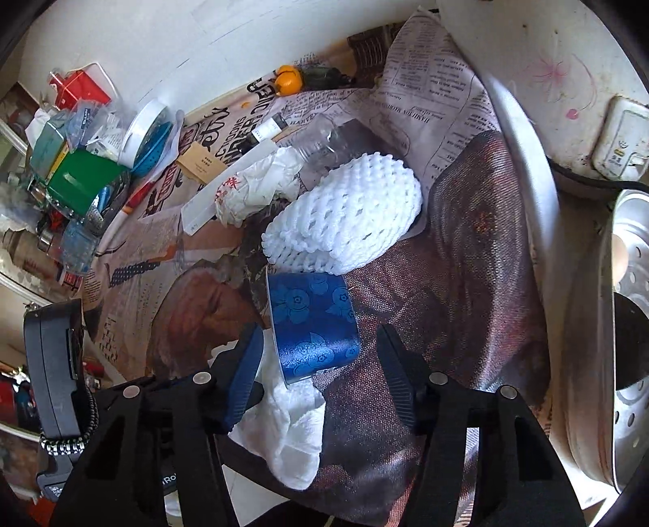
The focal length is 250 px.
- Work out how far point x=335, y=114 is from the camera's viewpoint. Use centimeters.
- 28.0 cm
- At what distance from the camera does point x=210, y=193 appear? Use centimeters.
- 28.1 cm
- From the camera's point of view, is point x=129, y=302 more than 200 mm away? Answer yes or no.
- yes
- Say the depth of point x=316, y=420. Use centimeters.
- 13.5 cm
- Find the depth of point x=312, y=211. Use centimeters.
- 14.0 cm
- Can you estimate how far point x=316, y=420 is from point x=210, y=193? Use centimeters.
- 27.2 cm
